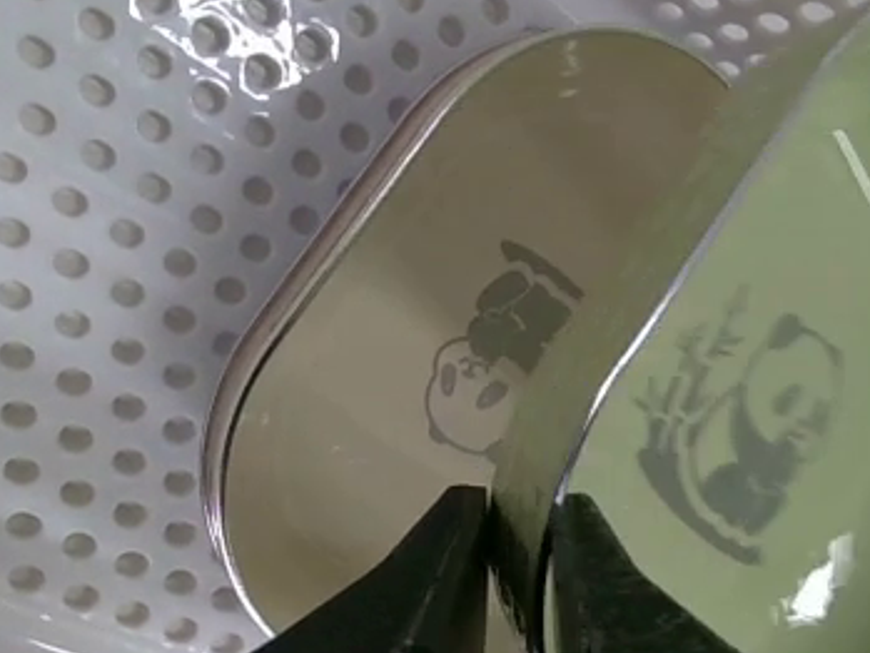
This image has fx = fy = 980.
(1) In which lateral direction, left or right, does the green plate @ <856, 337> sit relative to the gripper?
Solution: Should be right.
(2) Operator check: the tan plate @ <375, 380> left or right of TCP?
Solution: My answer: left.
(3) Approach-axis distance from fingertips to the green plate @ <856, 337>, please.
Solution: That'd be 5.7 centimetres.
